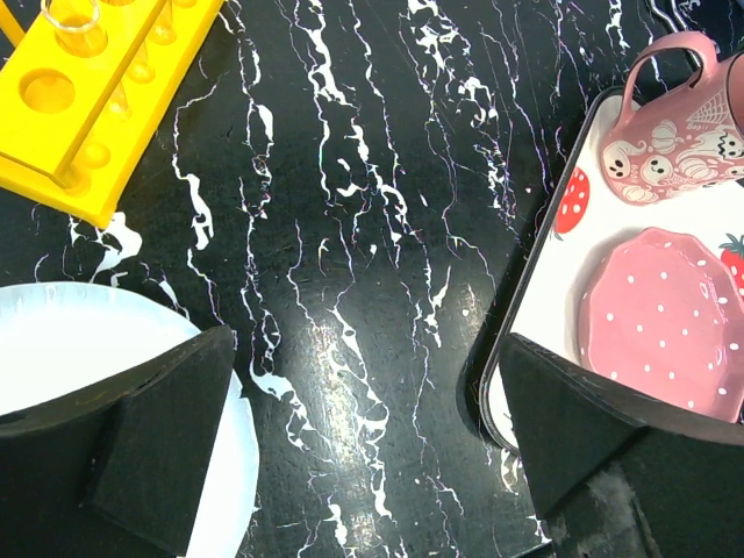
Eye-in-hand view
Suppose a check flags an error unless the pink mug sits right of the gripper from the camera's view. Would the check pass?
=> Yes
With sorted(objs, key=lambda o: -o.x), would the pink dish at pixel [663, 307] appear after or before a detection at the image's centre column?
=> Before
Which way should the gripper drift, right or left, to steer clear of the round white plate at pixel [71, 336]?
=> Right
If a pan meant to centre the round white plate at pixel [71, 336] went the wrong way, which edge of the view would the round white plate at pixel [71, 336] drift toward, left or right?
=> Left
